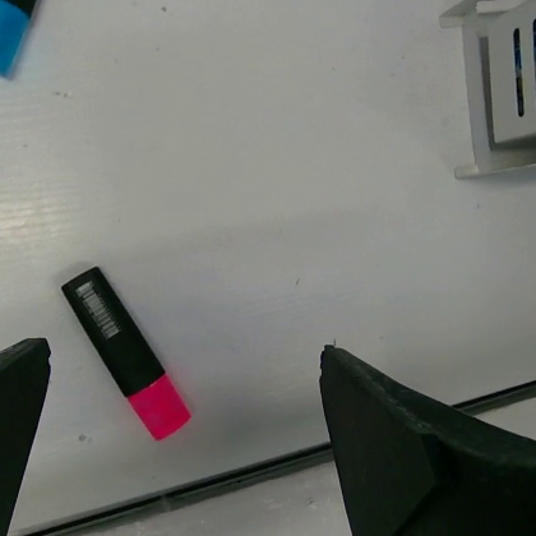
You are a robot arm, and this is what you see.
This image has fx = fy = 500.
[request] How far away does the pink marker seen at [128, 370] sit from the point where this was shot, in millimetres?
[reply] 280 mm.
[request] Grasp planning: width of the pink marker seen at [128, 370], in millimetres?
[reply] 25 mm.
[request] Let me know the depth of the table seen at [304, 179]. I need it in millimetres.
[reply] 312 mm.
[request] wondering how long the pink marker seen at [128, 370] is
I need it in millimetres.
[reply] 104 mm.
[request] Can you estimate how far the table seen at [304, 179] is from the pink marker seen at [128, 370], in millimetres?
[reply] 159 mm.
